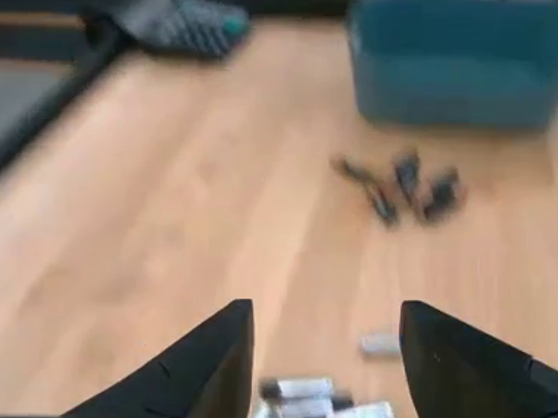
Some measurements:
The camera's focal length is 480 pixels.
What is the projected distance from the fingertips to the silver Energizer battery near (305, 387) along the approach direction? Tell me briefly. About 0.133 m.
In the camera on the hand, the silver Energizer battery near (305, 387) is how much up or down from the gripper center line? Tell me briefly. Moving 0.119 m down aligns it.
